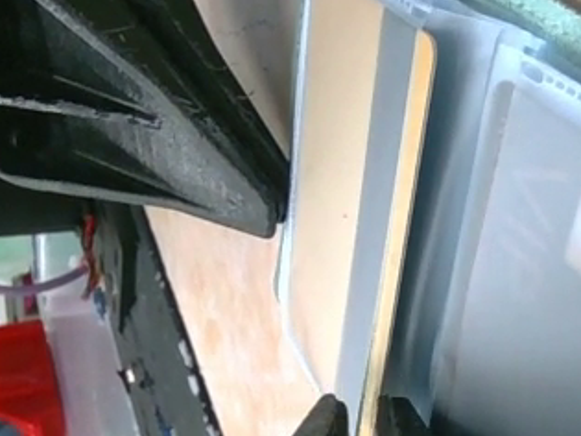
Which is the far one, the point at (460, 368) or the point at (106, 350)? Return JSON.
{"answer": "point at (106, 350)"}
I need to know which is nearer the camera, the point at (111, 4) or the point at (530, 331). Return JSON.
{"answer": "point at (530, 331)"}
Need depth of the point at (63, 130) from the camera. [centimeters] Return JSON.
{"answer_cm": 21.8}
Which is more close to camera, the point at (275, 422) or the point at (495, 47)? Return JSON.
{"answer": "point at (495, 47)"}
